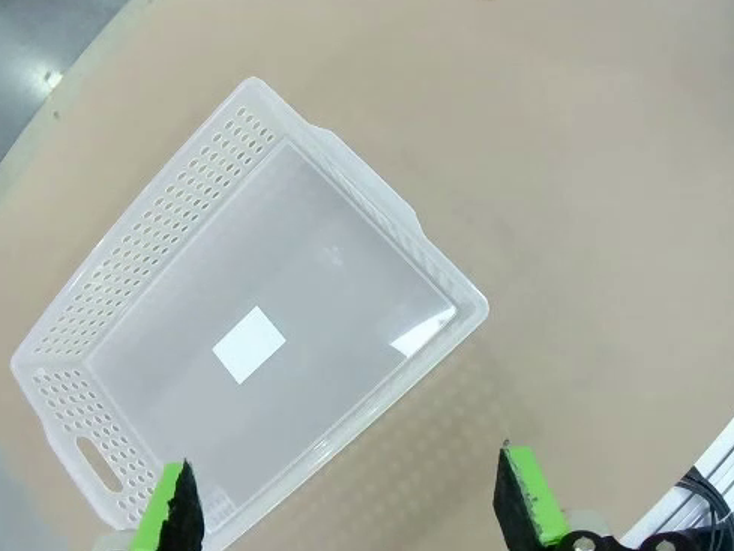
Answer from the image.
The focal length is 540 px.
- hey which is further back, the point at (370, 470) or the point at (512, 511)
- the point at (370, 470)
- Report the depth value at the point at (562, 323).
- 35cm
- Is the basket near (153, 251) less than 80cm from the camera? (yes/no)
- yes
